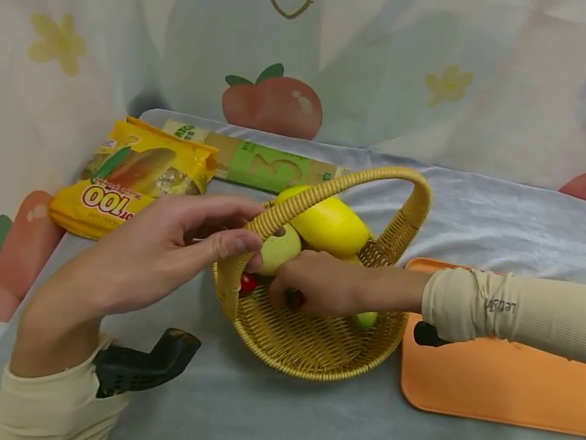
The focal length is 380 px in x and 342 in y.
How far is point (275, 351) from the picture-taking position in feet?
1.372

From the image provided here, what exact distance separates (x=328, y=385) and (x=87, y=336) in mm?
263

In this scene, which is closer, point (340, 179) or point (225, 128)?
point (340, 179)

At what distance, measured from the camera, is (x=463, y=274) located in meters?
0.287

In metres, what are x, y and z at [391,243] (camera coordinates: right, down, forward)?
(0.113, 0.029, 0.420)

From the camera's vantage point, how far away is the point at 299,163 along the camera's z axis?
1.880 ft

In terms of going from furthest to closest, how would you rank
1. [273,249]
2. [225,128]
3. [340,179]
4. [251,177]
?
[225,128] > [251,177] > [273,249] > [340,179]

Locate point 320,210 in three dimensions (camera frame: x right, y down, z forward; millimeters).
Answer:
(33, -12, 441)

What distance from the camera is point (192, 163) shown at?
49.1 centimetres

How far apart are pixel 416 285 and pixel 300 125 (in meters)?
0.410

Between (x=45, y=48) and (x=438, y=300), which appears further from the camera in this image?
(x=45, y=48)

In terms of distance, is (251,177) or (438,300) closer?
(438,300)

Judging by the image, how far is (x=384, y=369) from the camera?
42.2 centimetres

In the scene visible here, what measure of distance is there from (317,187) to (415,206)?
0.139m

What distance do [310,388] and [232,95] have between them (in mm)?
467

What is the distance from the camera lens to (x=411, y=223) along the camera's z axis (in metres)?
0.366

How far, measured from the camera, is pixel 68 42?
0.456 metres

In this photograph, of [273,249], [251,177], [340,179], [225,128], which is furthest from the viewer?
[225,128]

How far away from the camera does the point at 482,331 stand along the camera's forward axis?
0.270 meters

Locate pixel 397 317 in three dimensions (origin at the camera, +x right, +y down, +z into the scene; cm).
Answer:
(12.1, 12.5, 41.8)

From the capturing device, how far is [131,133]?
1.607 feet

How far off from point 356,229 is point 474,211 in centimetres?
27.6

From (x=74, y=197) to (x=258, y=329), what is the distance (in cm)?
27.0
